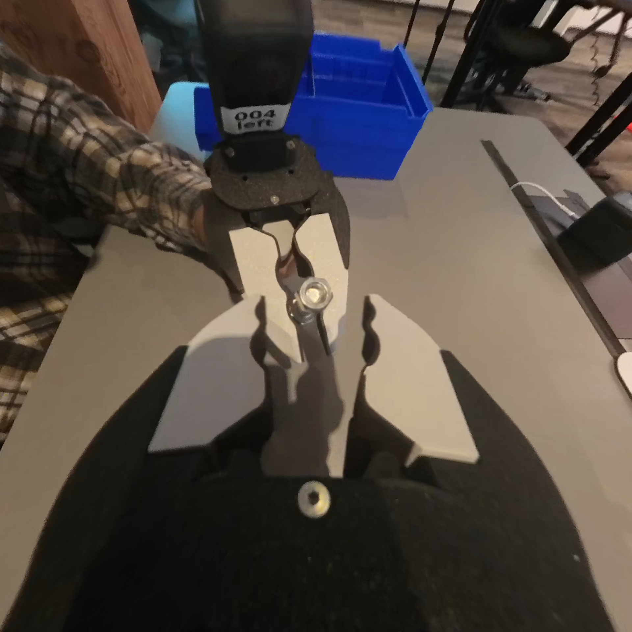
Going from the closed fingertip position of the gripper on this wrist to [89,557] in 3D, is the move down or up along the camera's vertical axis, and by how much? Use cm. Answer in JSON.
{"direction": "down", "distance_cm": 5.0}

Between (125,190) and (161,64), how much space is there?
7.619 feet

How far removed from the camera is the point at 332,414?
0.782 feet

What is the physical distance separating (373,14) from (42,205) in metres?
4.69

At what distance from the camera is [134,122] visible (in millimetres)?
570

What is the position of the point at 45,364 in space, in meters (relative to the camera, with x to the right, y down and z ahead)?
(-0.240, 0.043, 0.235)

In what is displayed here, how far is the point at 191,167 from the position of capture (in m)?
0.27

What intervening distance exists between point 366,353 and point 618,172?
317.3cm

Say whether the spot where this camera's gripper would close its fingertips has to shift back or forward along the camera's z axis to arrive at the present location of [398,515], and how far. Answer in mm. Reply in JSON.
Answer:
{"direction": "back", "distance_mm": 96}

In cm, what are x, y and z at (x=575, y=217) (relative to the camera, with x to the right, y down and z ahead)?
(38.9, -14.8, 39.8)

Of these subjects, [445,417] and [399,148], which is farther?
[399,148]

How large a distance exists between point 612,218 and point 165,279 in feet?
1.85

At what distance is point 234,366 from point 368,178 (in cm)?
41.0

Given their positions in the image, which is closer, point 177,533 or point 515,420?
point 177,533

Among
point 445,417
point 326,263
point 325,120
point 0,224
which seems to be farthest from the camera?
point 325,120

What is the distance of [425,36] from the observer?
3034 millimetres

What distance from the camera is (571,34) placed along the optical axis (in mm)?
3590

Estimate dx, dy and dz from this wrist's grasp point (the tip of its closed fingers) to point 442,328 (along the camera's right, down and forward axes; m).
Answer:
(0.141, 0.023, 0.151)

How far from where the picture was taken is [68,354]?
0.792 feet

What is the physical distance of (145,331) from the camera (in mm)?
259

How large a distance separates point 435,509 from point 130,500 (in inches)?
2.28

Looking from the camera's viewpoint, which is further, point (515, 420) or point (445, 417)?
point (515, 420)

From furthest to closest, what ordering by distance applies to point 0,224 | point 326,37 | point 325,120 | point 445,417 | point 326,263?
point 326,37 > point 325,120 > point 0,224 > point 326,263 > point 445,417

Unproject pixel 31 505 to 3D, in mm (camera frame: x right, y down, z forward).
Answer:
(-202, 134, 188)

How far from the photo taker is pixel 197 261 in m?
0.31

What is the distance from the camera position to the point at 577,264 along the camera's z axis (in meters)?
0.36

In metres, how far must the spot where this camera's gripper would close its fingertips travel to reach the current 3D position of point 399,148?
0.33
